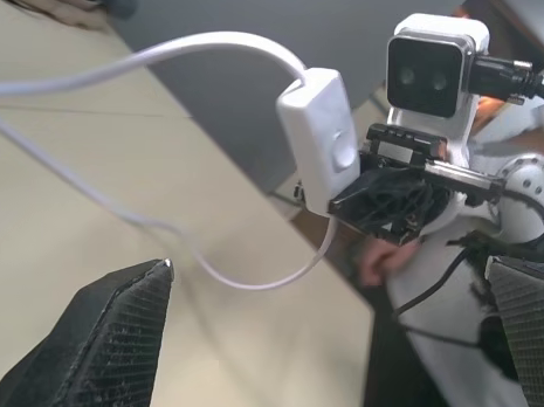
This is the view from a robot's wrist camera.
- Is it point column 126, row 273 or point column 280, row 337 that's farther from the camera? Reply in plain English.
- My answer is point column 280, row 337.
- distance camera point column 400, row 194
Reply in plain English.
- Estimated at 21.3 centimetres.
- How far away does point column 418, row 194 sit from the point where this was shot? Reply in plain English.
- I'd say 22.0 centimetres.
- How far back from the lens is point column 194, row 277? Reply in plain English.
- Point column 194, row 277 sits about 40.2 centimetres away.
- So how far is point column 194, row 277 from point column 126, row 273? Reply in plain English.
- Straight line: 32.1 centimetres.
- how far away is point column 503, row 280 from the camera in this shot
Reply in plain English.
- Approximately 9.3 centimetres.
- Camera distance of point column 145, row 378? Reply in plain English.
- It's 8.3 centimetres away.
